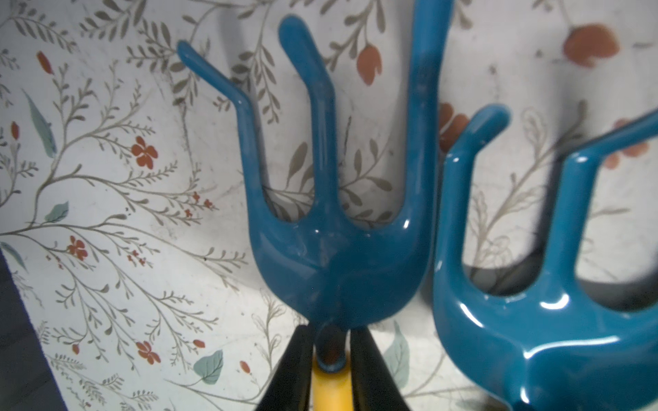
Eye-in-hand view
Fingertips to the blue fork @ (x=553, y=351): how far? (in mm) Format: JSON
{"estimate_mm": 78}
